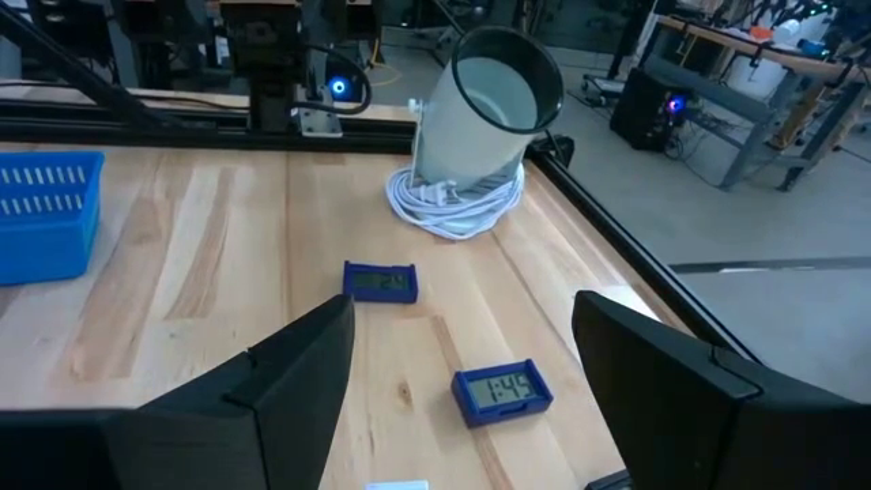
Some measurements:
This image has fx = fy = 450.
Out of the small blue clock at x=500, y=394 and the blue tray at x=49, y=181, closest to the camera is the small blue clock.
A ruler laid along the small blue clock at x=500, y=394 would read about 6.3 cm.
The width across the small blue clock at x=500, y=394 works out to 3.5 cm.
